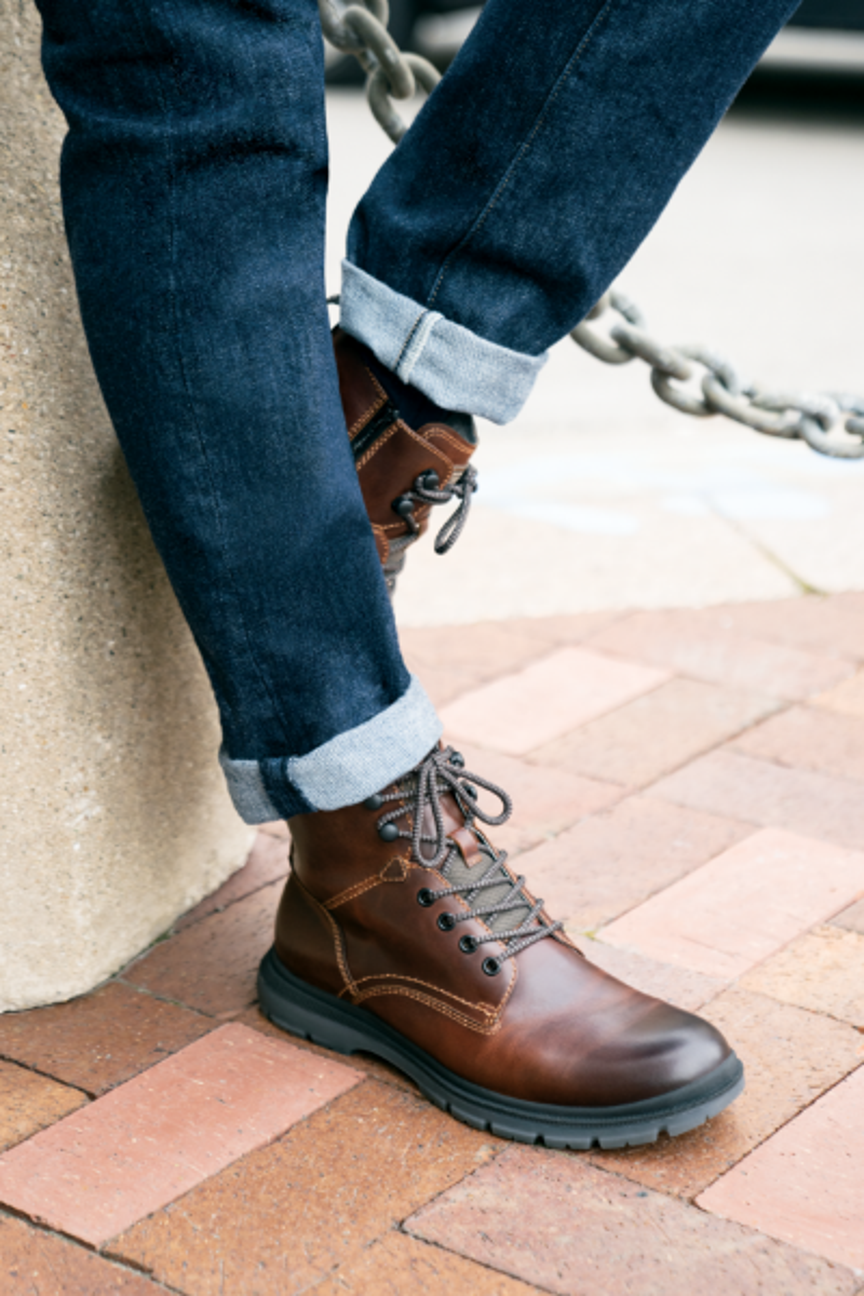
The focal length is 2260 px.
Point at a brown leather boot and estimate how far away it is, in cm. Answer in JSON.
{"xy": [476, 977], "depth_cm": 130.0}
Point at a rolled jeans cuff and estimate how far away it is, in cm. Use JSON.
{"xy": [338, 763], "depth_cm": 126.5}
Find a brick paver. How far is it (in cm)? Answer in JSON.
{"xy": [610, 1234], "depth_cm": 120.3}
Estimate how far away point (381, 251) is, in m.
1.26
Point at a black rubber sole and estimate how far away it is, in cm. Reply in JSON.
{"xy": [487, 1102], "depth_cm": 128.9}
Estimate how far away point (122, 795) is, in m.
1.42
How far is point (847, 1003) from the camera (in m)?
1.41
